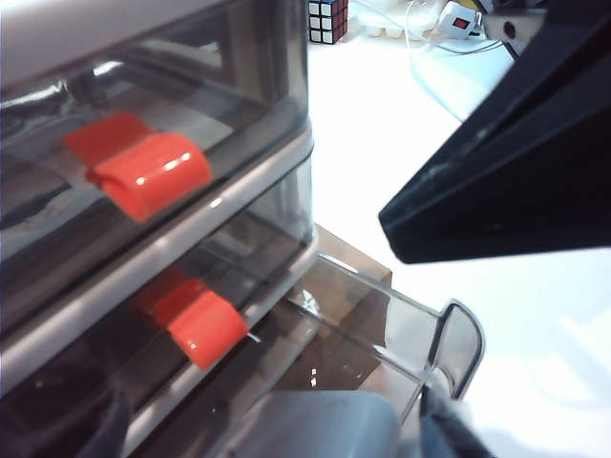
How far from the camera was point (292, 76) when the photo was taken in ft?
0.38

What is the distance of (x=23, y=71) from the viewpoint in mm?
63

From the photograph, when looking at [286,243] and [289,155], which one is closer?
[289,155]

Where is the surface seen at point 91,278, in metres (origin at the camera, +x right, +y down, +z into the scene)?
(-0.046, 0.010, 0.089)

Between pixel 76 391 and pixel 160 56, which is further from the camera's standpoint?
pixel 76 391

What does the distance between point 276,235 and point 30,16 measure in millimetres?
92

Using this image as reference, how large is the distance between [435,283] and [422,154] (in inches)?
6.74

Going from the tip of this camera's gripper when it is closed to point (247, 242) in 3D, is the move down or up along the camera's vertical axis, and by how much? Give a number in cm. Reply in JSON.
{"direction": "up", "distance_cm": 3.4}

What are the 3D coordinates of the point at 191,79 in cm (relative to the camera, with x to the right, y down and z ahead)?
(-2.6, -3.2, 9.2)

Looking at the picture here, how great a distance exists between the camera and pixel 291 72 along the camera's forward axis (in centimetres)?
11.6

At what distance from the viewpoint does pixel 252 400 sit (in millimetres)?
169

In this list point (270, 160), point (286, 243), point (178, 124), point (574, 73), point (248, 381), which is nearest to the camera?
point (574, 73)

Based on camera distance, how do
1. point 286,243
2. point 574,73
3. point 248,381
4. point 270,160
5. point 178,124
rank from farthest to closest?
point 248,381 → point 286,243 → point 270,160 → point 178,124 → point 574,73

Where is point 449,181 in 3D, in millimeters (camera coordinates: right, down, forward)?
(25, -9, 80)

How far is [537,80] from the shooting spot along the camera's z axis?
0.242 feet

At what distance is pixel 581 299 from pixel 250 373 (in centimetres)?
25.7

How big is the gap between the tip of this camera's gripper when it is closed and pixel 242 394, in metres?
0.08

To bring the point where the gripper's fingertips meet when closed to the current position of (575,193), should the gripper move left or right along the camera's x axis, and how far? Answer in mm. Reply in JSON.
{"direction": "right", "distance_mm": 55}

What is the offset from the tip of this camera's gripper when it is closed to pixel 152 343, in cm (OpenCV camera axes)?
(-3.4, -0.7, 2.3)

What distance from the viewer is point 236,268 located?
0.13 metres

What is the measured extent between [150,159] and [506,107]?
6.4 cm

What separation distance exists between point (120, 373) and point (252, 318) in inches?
1.66

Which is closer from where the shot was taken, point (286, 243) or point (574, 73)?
point (574, 73)

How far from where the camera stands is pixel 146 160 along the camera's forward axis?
78mm

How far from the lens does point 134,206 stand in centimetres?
7.6

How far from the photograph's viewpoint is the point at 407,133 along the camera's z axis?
47.8 cm
